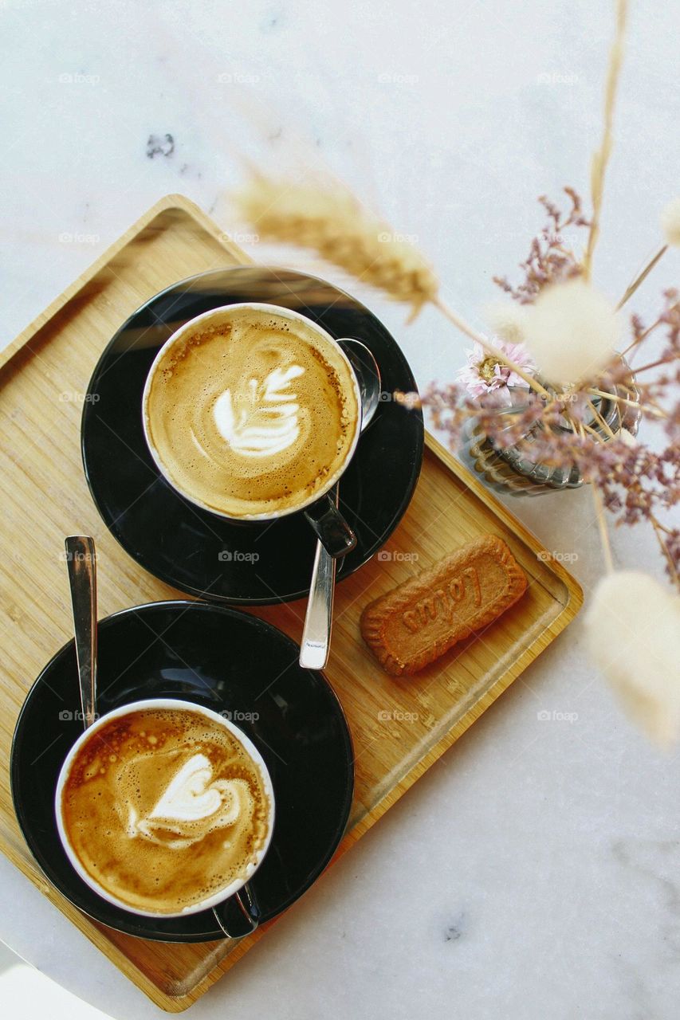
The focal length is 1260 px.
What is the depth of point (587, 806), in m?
0.522
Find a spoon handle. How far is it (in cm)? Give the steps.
Location: (84, 616)
Endpoints: (80, 535), (90, 724)
Size in the image = √((90 - 80)² + (724 - 535)²) = 189 px
Physical size ≈ 6.9 cm
Distance = focal length × physical size / size in the image = 1260 × 6.9 / 189 = 46.0 cm
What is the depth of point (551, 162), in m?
0.524
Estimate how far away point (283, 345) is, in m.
0.440
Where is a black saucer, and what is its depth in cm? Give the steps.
Location: (217, 684)
Endpoints: (21, 714), (351, 769)
Size in the image = √((351 - 21)² + (769 - 714)²) = 335 px
Physical size ≈ 12.2 cm
Distance = focal length × physical size / size in the image = 1260 × 12.2 / 335 = 45.9 cm
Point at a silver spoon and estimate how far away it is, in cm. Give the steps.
Location: (324, 563)
Endpoints: (308, 667), (367, 349)
Size in the image = √((367 - 308)² + (667 - 349)²) = 323 px
Physical size ≈ 11.6 cm
Distance = focal length × physical size / size in the image = 1260 × 11.6 / 323 = 45.3 cm
